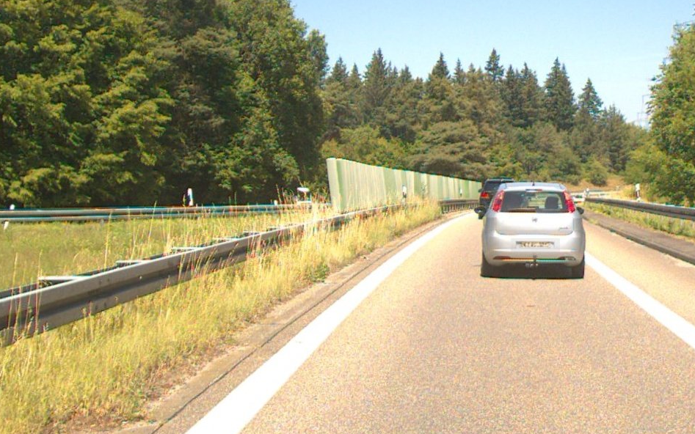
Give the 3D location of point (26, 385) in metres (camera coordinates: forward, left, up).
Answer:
(7.01, 1.80, -0.90)

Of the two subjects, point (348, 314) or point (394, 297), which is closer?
point (348, 314)

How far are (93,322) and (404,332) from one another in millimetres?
3404

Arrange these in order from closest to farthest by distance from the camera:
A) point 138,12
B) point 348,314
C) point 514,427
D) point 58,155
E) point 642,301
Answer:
point 514,427, point 348,314, point 642,301, point 58,155, point 138,12

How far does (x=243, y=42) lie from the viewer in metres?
77.3

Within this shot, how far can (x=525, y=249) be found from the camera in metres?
17.7

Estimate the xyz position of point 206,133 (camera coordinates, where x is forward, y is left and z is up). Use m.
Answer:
(72.69, 8.40, 4.85)

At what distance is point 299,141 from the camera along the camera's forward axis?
75780 mm

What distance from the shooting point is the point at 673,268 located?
20.8 meters

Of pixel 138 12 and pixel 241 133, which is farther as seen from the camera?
pixel 241 133

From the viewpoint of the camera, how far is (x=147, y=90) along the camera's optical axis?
67.9 meters

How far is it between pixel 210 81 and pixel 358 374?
68.9 metres

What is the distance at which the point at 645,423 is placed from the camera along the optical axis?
297 inches

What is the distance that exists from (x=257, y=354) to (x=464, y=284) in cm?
753

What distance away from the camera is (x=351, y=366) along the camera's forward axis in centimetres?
984

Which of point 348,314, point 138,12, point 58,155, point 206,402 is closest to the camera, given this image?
point 206,402

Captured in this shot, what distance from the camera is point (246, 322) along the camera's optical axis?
12.3 m

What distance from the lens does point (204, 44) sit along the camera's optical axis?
70.2 meters

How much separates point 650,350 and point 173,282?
4544mm

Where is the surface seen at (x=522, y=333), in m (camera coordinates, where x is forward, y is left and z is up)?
(11.97, -1.77, -1.14)

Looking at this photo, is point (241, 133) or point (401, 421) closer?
point (401, 421)

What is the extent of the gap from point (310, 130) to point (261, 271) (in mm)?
62974

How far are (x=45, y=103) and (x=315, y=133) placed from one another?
2013 centimetres
